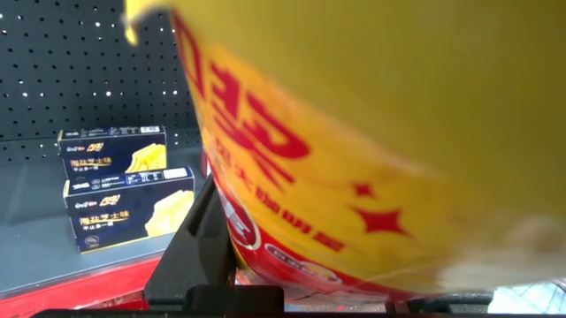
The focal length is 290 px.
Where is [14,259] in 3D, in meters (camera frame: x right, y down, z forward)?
(-0.339, 0.130, 0.376)

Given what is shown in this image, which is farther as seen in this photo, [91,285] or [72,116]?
[72,116]

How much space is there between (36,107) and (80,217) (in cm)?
25.1

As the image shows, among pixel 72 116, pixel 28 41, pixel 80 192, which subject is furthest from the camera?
pixel 72 116

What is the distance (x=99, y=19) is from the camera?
465 millimetres

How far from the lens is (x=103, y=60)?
0.496 m

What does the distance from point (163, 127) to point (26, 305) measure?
0.297 meters

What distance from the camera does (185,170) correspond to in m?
0.422

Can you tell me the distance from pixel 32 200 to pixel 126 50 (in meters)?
0.285

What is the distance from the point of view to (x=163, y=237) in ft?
1.442

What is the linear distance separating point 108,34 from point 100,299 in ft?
1.325

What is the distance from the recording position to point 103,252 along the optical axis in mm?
402

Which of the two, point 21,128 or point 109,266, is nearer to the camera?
point 109,266

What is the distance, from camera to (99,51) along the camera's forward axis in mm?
487

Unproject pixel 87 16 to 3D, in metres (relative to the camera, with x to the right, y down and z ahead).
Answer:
(-0.300, -0.222, 0.456)

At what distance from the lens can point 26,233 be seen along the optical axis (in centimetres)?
40.9

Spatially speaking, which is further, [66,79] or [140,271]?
[66,79]

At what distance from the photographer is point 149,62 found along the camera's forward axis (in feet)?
1.739

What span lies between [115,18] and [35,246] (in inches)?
14.19

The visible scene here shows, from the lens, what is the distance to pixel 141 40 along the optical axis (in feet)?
1.659

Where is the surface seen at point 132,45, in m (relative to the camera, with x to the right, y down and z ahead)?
(-0.254, -0.194, 0.503)

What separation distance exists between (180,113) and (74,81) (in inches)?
7.26

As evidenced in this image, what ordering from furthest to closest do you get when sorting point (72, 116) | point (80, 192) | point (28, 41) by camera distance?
point (72, 116)
point (28, 41)
point (80, 192)
